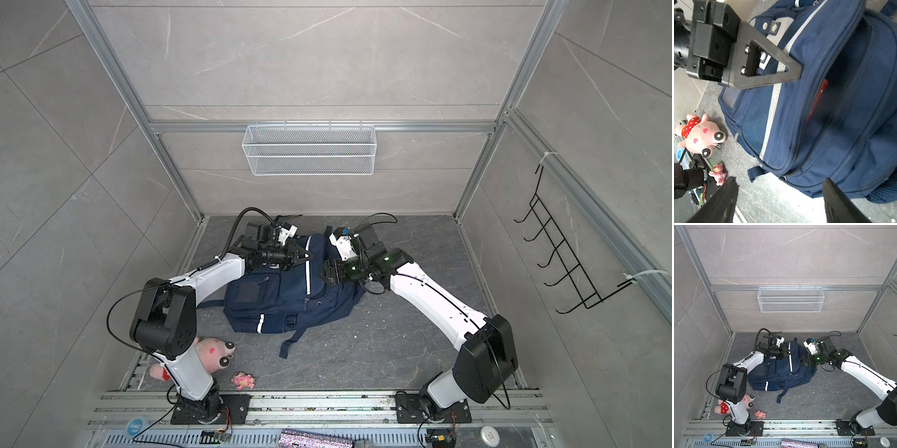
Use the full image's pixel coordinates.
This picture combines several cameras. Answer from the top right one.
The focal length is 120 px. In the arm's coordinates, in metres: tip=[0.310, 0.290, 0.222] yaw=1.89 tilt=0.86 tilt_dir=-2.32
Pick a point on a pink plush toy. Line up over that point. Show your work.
Pink plush toy: pixel (701, 133)
Spot straight below the gripper: (806, 167)
Offset right in the picture ≈ -0.359 m
Offset up in the picture ≈ 0.063 m
Picture right, in the arm's axes = (cos(yaw), sin(yaw)) = (cos(1.89), sin(1.89)) = (-0.314, 0.949)
Picture up, in the arm's axes = (-sin(yaw), cos(yaw)) = (-0.949, -0.314)
Move = offset right × picture right + offset up × picture up = -0.359 × (-0.314, 0.949) + 0.063 × (-0.949, -0.314) = (0.053, -0.360) m
New position = tip + move = (0.310, 0.290) + (0.053, -0.360) = (0.363, -0.070) m
Length of the move = √(0.053² + (-0.360)²) = 0.364 m
Lined up to begin with (within 0.02 m)? 0.364 ≥ 0.02, so no
